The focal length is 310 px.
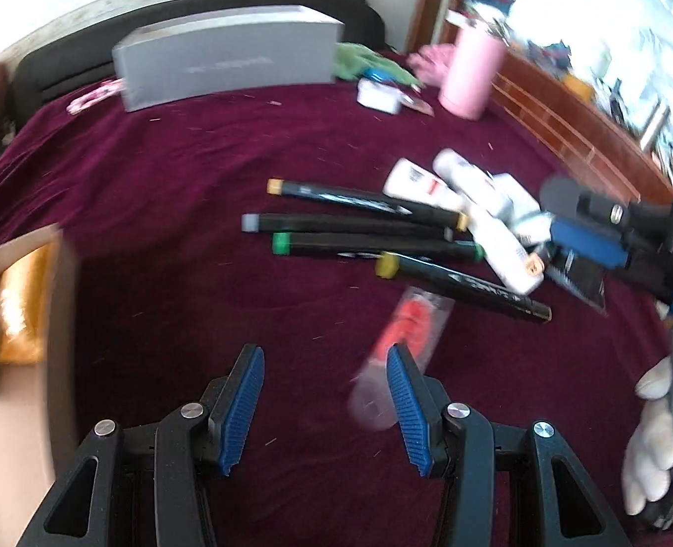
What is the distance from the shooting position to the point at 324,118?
0.993 feet

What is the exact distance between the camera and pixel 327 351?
160mm

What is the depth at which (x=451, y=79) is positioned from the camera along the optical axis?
0.349m

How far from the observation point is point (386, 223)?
0.647 ft

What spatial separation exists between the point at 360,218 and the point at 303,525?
182 mm

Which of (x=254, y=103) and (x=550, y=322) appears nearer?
(x=550, y=322)

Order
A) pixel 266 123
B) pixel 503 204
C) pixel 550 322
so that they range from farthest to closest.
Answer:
pixel 266 123
pixel 503 204
pixel 550 322

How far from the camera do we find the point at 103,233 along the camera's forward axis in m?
0.180

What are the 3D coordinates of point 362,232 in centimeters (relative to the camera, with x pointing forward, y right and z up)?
(19.5, 1.7, 2.6)

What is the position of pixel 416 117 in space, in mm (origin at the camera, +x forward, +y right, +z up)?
(342, 104, 198)

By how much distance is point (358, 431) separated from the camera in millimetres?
136

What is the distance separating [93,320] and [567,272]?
0.349m

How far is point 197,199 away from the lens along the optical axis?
20.8cm

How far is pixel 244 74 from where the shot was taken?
311 mm

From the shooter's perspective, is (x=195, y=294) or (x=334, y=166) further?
(x=334, y=166)

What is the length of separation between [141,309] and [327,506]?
0.490 feet

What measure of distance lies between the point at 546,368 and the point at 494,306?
0.067 meters

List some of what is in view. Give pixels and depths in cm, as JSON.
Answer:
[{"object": "maroon cloth", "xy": [182, 198], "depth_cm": 20.8}]
